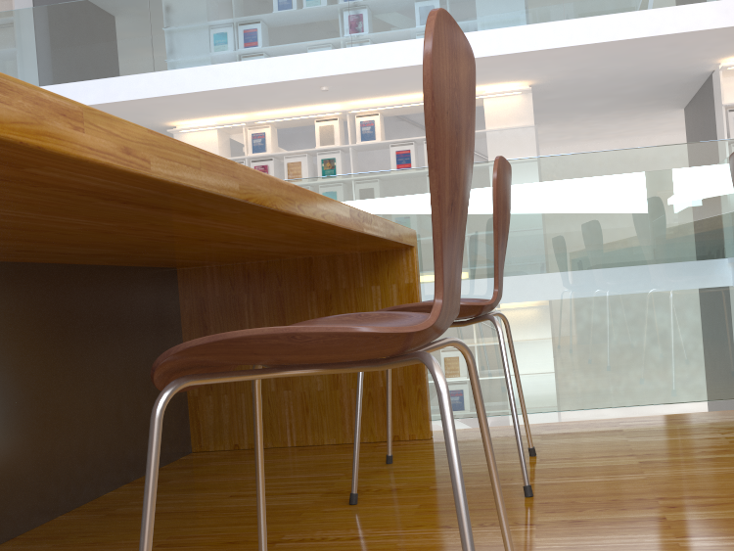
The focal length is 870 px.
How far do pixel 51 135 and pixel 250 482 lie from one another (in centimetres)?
154

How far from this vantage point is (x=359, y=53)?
7452 mm

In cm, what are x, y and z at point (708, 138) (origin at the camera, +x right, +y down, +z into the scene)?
(352, -142, 882)

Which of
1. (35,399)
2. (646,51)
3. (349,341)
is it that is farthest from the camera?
(646,51)

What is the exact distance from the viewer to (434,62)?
2.60 ft

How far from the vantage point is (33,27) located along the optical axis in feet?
26.9

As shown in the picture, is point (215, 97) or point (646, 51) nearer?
point (646, 51)

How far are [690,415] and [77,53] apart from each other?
709cm

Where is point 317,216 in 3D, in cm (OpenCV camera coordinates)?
(-8, -10, 146)

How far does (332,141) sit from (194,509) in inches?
279

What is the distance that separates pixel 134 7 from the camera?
7999 mm

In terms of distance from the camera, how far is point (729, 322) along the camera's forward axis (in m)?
2.50

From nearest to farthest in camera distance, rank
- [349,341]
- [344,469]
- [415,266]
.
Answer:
[349,341]
[344,469]
[415,266]

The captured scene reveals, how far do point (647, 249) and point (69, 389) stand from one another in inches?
64.2

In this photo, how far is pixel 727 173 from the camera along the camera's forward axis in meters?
2.51

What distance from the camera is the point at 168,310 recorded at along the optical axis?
8.40 feet

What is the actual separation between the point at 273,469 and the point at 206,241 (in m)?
0.79

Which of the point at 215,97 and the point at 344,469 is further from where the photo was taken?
the point at 215,97

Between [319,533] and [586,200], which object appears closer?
[319,533]

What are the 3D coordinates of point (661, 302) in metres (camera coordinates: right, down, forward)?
(0.87, 0.08, 2.53)

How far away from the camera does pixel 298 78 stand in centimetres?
756

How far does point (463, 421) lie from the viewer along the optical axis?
967cm

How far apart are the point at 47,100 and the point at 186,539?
3.71ft
